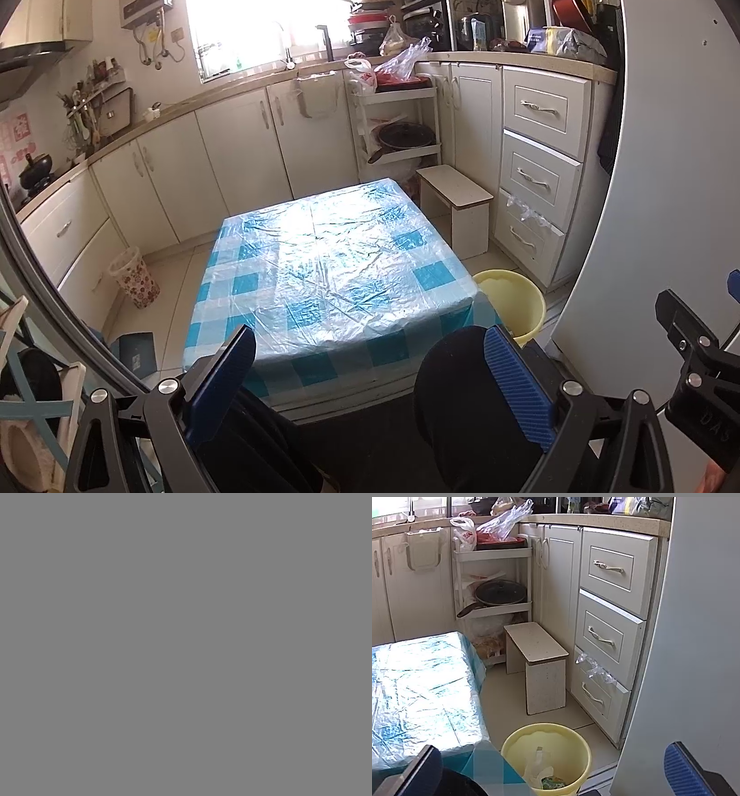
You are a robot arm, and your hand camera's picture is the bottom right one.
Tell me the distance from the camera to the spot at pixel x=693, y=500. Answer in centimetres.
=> Approximately 33.7 cm
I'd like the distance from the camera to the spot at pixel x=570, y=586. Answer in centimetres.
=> Approximately 100.2 cm
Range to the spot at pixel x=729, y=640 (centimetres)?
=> Approximately 33.6 cm
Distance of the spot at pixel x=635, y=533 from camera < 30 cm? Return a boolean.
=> False
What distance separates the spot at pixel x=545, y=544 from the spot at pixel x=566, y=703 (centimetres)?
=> Approximately 70.3 cm
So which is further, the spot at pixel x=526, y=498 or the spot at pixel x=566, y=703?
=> The spot at pixel x=526, y=498
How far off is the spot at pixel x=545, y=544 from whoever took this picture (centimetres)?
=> Approximately 113.9 cm
